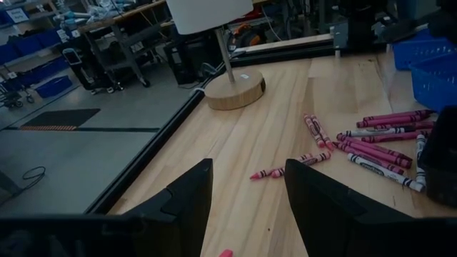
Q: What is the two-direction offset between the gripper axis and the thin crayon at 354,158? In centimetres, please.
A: Right 14.9 centimetres, down 7.9 centimetres.
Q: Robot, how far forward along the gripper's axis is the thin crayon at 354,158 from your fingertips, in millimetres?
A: Around 169 millimetres.
